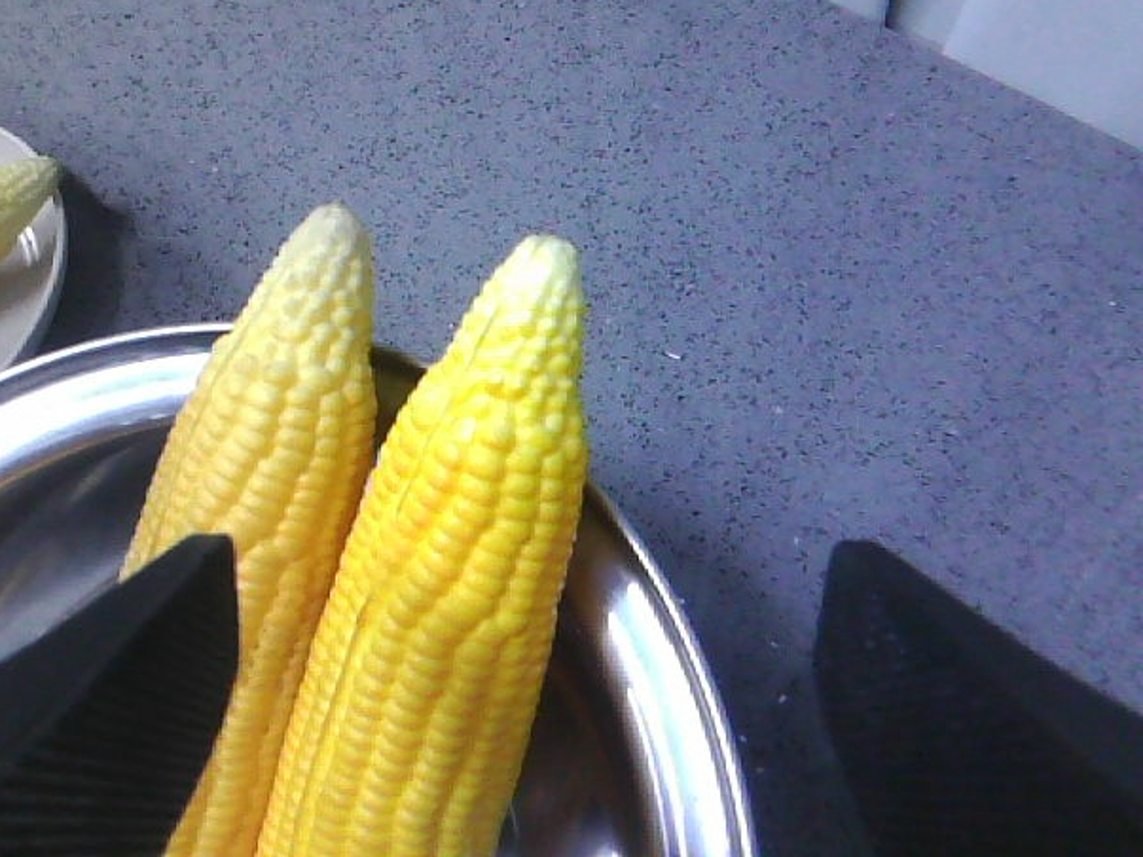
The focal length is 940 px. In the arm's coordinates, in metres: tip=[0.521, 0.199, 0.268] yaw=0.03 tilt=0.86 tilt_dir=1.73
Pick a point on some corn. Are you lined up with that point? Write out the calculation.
Corn: at (429, 656)
Where the gripper would land, going straight down: (589, 717)
Gap right in the picture ≈ -0.028 m
Gap up in the picture ≈ 0.006 m
Picture right, in the arm's axes = (cos(yaw), sin(yaw)) = (cos(0.03), sin(0.03)) = (1.000, 0.030)
Picture up, in the arm's axes = (-sin(yaw), cos(yaw)) = (-0.030, 1.000)
Move = gap right × picture right + gap up × picture up = -0.028 × (1.000, 0.030) + 0.006 × (-0.030, 1.000) = (-0.028, 0.005) m
Target = tip + move = (0.521, 0.199) + (-0.028, 0.005) = (0.493, 0.204) m
Distance to move = √((-0.028)² + 0.005²) = 0.028 m
Lined up (within 0.02 m)? 0.028 ≥ 0.02, so no
